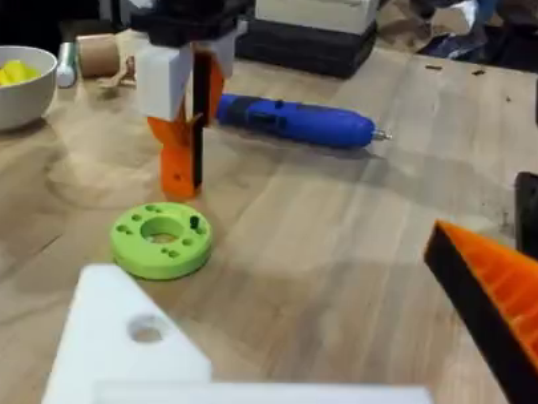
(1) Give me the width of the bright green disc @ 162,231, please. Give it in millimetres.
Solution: Approximately 84 millimetres.
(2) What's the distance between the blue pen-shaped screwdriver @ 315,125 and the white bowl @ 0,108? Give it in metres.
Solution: It comes to 0.367 metres.
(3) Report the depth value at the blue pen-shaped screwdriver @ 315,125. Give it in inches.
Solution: 22.5 inches.
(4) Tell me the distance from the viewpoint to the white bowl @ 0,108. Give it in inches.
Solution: Depth: 22.0 inches.
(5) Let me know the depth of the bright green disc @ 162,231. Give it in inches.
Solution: Depth: 17.5 inches.
